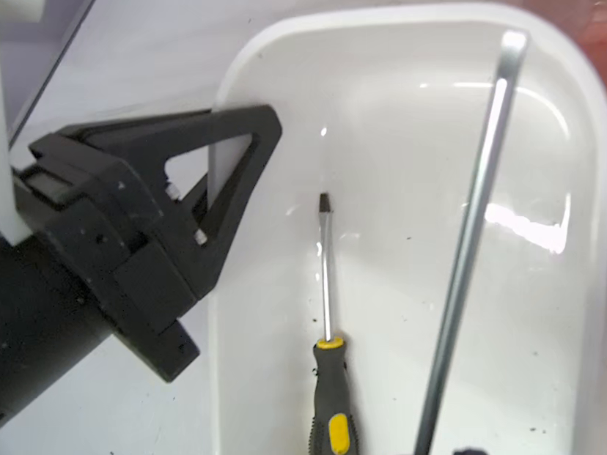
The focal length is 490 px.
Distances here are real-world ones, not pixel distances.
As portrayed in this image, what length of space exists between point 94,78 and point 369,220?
0.360 meters

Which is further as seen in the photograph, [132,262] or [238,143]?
[238,143]

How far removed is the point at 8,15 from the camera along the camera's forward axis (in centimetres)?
16.2

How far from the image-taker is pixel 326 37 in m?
0.193

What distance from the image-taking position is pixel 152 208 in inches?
7.01

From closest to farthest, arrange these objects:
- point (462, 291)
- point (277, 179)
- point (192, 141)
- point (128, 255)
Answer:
point (462, 291), point (128, 255), point (192, 141), point (277, 179)

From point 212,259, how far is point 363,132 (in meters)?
0.093

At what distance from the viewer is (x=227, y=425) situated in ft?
0.817

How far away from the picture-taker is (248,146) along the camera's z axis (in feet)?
0.728

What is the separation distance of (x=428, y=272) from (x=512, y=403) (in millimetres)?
71

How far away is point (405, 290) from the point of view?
250 mm

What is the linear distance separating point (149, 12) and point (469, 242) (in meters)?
0.482

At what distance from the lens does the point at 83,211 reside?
0.161 metres

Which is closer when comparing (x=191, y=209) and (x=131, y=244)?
(x=131, y=244)

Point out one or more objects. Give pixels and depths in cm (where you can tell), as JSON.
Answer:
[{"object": "long screwdriver", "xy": [464, 242]}, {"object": "storage box", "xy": [601, 226], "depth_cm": 13.3}, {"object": "shorter screwdriver", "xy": [328, 380], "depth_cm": 26.5}]

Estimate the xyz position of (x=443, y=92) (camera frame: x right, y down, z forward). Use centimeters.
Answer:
(6.3, -5.7, 21.1)

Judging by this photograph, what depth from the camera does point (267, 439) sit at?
26.6cm

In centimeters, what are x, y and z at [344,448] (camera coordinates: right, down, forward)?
(2.3, 10.5, 25.9)
